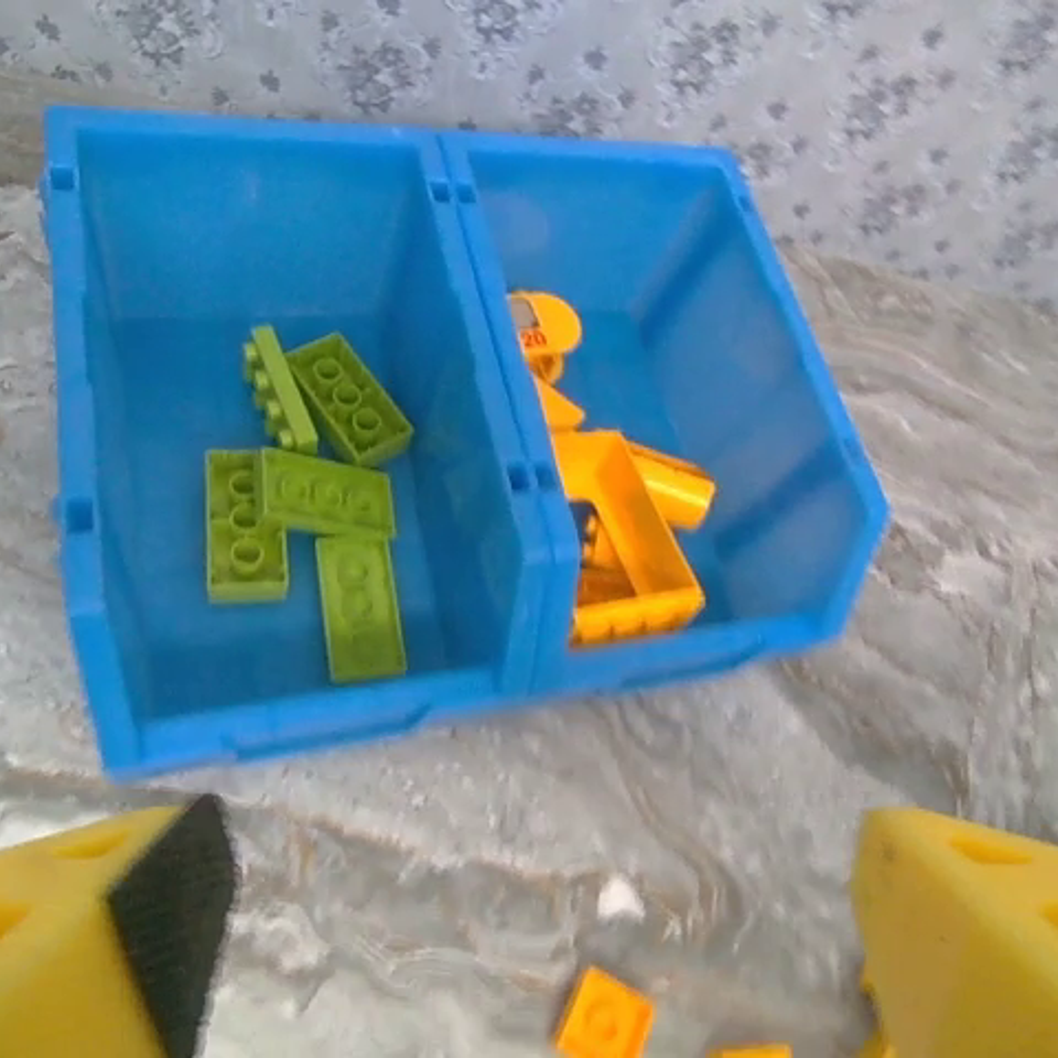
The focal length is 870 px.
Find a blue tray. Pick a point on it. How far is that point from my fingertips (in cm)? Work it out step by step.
Where the fingertips would meet: pixel (534, 855), depth ≈ 9.3 cm
Blue tray: pixel (250, 730), depth ≈ 30.1 cm
Forward = object depth - fingertip depth = 30.1 - 9.3 = 20.8 cm
Right of the fingertips ≈ -9.6 cm
Down from the fingertips ≈ 3.5 cm
Straight-line distance = sqrt(forward^2 + right^2 + down^2) = sqrt(20.8^2 + (-9.6)^2 + 3.5^2) = 23.2 cm
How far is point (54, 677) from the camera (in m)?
0.341
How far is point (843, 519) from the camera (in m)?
0.367
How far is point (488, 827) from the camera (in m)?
0.365
